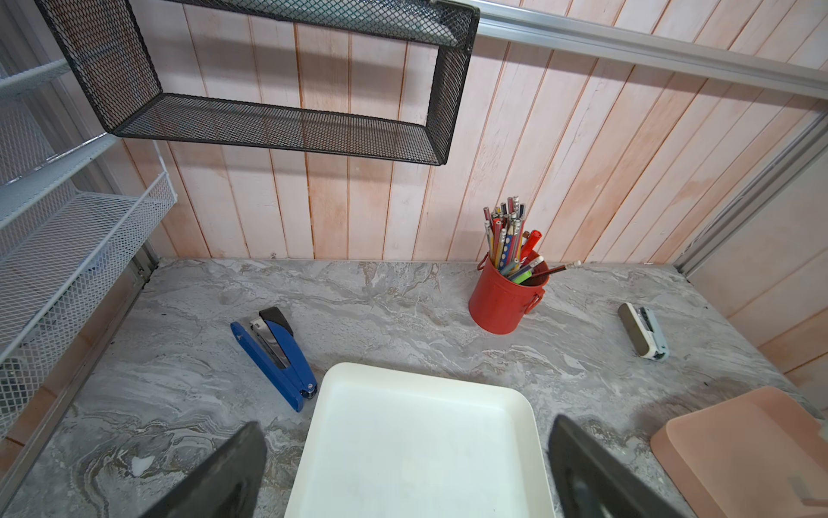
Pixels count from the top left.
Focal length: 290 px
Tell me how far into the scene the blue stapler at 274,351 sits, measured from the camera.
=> About 38.7 centimeters
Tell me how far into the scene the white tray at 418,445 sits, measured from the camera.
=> About 35.2 centimeters
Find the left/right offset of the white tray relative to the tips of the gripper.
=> Right 1.4 centimeters
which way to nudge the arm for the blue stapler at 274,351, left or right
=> Left
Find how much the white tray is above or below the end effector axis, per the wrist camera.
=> Down 25.3 centimeters
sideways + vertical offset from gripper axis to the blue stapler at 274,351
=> Left 17.6 centimeters and down 18.3 centimeters
